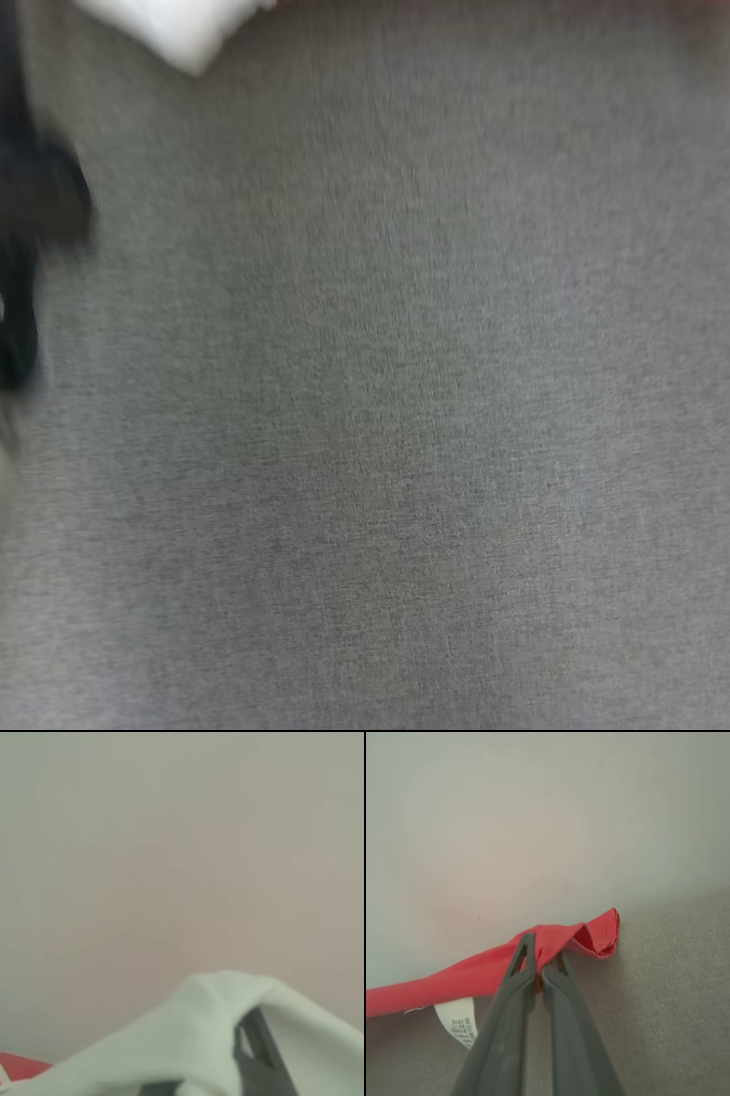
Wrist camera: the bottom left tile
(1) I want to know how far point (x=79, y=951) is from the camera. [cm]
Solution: 40.3 centimeters
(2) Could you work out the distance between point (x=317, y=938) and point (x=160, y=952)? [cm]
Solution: 14.6 centimeters
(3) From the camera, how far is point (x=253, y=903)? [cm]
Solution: 42.2 centimeters
